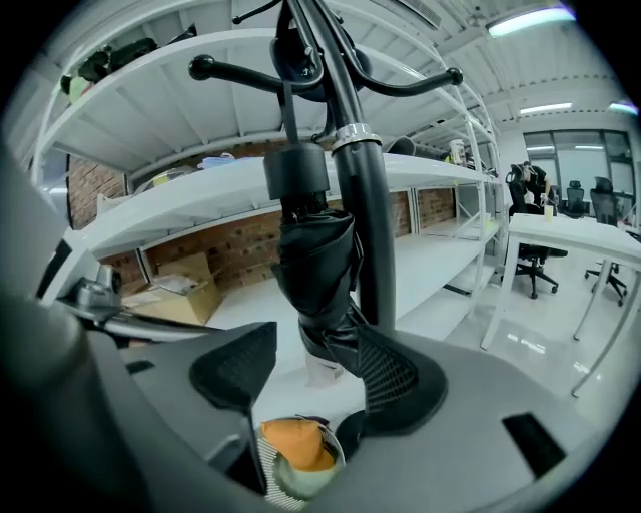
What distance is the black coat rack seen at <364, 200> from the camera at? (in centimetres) In this image, the depth of the black coat rack seen at <364, 200> is roughly 13.3 cm.
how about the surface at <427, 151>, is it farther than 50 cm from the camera Yep.
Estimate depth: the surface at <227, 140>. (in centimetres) The range from the camera to the surface at <227, 140> is 63.1 cm.
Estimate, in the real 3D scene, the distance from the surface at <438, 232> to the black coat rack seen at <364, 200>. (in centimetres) Straight-line distance, the surface at <438, 232> to the black coat rack seen at <364, 200>: 139.7 cm.
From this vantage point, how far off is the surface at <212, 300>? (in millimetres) The estimated depth of the surface at <212, 300> from the camera is 584 mm.
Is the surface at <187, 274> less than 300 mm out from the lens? Nope.
